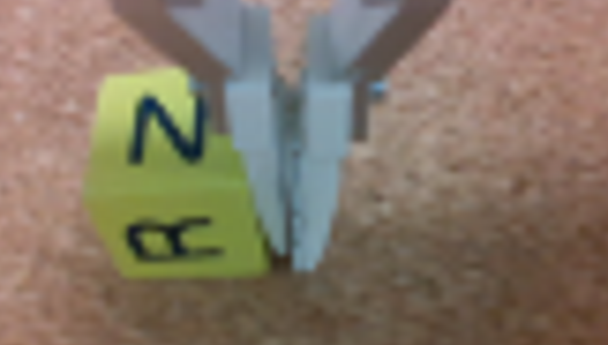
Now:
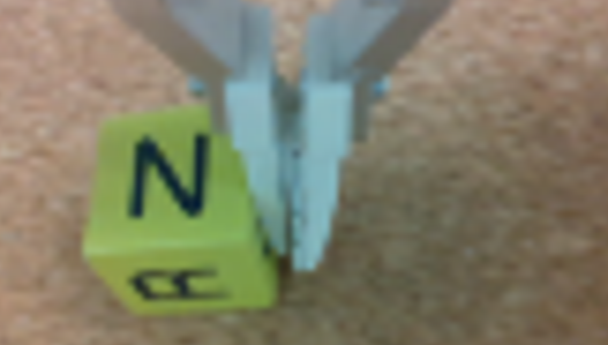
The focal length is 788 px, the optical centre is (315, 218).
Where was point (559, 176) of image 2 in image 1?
out of view
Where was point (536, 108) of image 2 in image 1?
out of view
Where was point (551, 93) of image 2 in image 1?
out of view
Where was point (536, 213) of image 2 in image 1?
out of view
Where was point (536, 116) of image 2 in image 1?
out of view
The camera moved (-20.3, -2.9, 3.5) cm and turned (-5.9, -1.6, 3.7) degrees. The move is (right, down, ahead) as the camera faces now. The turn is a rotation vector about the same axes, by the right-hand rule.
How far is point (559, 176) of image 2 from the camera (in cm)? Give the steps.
Same point in image 1: out of view, so can't triangulate
Estimated depth: about 19.1 cm
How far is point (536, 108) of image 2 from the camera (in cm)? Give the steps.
Same point in image 1: out of view, so can't triangulate
Estimated depth: about 20.1 cm
